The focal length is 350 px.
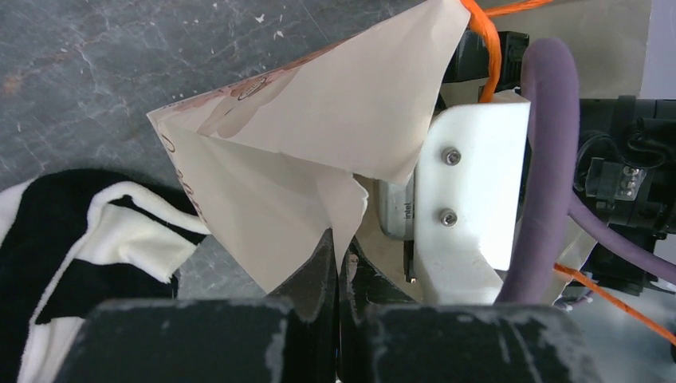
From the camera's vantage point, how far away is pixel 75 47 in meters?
0.312

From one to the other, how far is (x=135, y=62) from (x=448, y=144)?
342 millimetres

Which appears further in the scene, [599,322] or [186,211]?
[599,322]

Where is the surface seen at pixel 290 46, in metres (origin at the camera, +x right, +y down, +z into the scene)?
(-0.059, -0.161, 0.380)

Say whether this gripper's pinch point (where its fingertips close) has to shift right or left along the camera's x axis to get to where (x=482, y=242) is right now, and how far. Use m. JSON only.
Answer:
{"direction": "right", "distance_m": 0.046}

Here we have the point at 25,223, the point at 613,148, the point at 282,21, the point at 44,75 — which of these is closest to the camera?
the point at 613,148

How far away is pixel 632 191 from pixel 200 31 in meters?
0.373

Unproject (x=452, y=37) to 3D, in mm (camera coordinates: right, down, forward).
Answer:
(32, -45, 100)

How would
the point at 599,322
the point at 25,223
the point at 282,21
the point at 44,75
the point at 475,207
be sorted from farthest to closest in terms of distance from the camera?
the point at 599,322 > the point at 282,21 > the point at 44,75 > the point at 25,223 > the point at 475,207

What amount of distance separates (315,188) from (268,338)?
0.372ft

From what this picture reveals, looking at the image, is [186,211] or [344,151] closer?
[344,151]

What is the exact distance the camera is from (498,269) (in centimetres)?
11.5

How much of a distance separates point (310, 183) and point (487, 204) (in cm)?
7.1

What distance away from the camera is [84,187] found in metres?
0.300

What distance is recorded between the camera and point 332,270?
9.6 cm

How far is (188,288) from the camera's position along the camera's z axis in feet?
1.147

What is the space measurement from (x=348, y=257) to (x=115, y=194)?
0.292 meters

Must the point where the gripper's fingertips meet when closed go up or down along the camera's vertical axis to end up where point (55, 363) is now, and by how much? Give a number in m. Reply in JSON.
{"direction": "down", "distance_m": 0.127}

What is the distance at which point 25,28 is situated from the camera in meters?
0.300

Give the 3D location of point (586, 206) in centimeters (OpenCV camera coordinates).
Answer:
(10.6, 0.6, 14.9)

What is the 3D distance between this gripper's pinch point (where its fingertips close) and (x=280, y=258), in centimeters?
4.4

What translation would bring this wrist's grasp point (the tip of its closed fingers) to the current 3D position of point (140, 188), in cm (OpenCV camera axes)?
(-18.7, -2.2, 17.0)

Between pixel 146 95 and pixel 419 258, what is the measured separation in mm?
331

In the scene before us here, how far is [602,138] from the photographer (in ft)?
0.452

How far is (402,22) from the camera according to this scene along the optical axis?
0.109 m

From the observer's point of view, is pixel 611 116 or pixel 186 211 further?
pixel 186 211

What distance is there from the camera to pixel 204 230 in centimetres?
34.2
